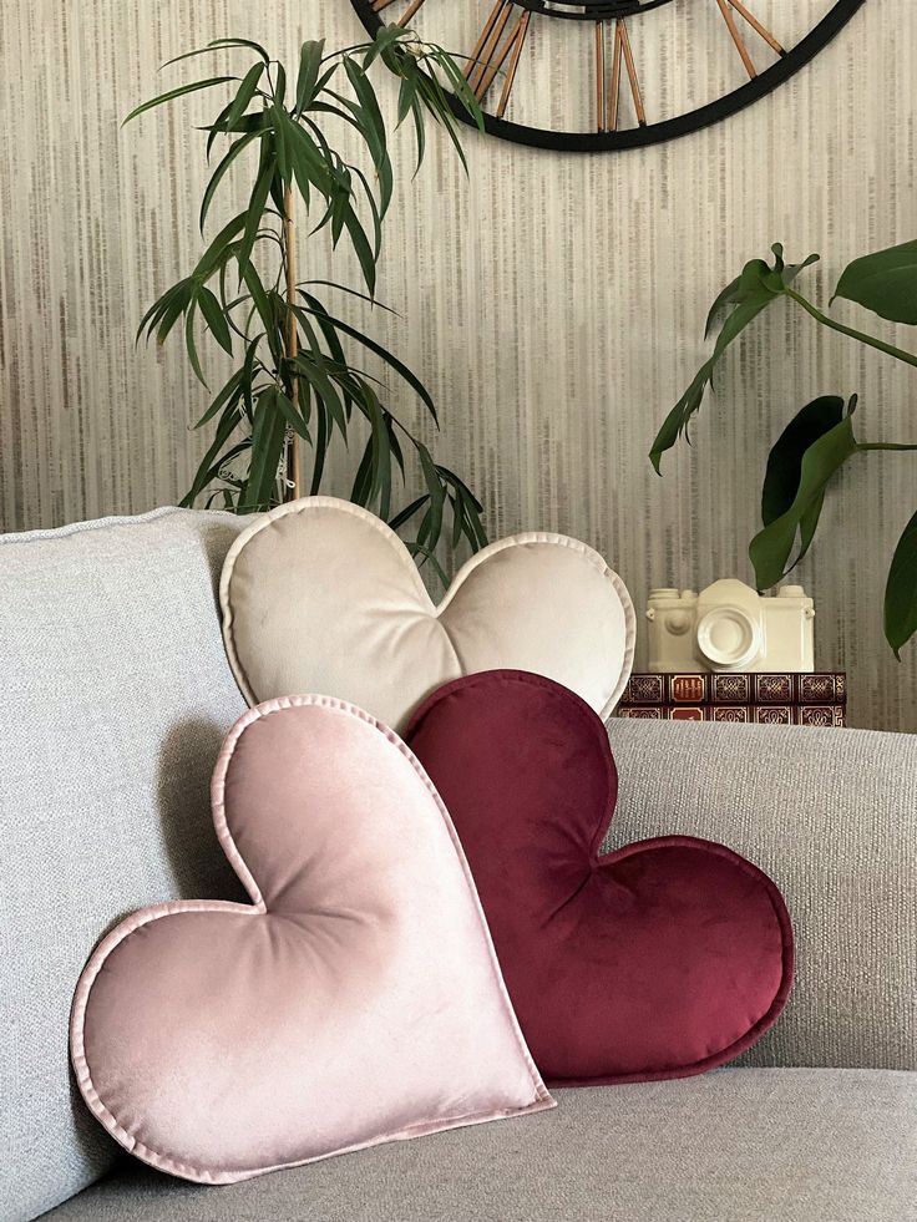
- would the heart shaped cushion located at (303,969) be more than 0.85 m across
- No
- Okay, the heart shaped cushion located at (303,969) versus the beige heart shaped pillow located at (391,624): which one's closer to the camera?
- The heart shaped cushion
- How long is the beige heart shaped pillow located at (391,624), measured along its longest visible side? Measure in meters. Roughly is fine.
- 0.4 m
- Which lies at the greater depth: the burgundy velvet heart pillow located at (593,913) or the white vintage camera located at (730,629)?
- The white vintage camera
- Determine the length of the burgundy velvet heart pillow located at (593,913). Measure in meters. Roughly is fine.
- 0.4 m
